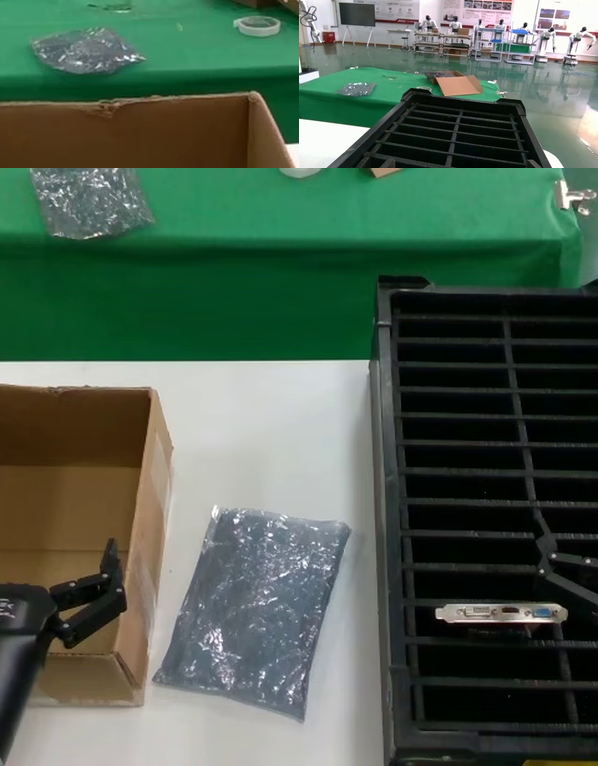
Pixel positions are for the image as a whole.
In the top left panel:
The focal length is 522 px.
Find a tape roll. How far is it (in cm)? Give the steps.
Position in the image: (257, 25)
Edges: (234, 27), (279, 27)
Apparent size = 279 - 234 = 45 px
Actual size ~ 9.0 cm
Distance = focal length * actual size / apparent size = 522 * 9.0 / 45 = 104.4 cm
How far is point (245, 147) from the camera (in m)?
0.400
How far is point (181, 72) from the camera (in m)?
0.883
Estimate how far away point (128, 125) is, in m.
0.390
